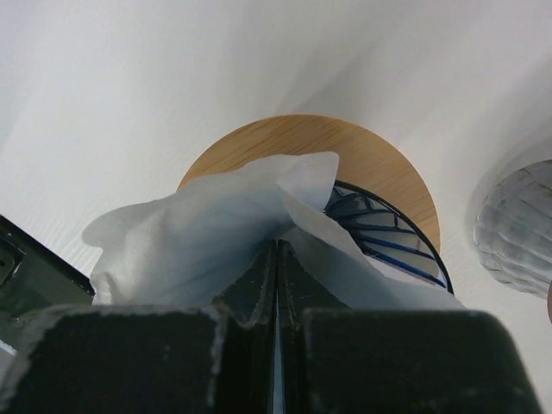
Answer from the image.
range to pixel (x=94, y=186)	30 centimetres
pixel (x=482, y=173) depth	27 centimetres
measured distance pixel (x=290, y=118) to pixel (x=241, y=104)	15 centimetres
